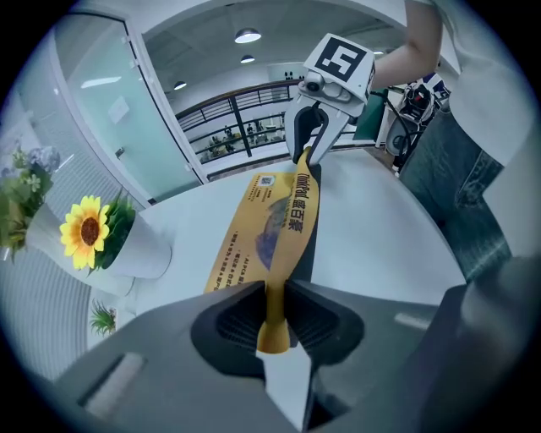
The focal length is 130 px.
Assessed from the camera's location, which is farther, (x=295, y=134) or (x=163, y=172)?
(x=163, y=172)

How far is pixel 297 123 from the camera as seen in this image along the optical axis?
0.175 metres

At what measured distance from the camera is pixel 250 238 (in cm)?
19.1

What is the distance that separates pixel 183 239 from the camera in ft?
0.700

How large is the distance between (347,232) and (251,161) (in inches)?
68.20

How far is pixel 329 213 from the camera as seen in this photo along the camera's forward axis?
7.67 inches

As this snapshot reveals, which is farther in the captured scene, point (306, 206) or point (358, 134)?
point (358, 134)

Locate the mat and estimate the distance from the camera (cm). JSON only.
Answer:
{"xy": [273, 224], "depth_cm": 20.0}

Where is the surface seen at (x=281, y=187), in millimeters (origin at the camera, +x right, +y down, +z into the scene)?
(19, -62, 246)

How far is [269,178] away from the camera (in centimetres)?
27.0

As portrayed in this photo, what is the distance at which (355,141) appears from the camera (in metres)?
1.601

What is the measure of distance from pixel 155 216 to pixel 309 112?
0.430 meters

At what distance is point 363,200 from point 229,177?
0.982 feet

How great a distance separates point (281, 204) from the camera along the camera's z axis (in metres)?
0.220

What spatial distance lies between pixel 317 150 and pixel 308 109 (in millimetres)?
70

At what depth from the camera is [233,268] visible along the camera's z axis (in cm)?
16.8

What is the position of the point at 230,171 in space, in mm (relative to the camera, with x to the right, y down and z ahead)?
(-598, -683, 1718)

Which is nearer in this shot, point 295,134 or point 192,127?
point 295,134
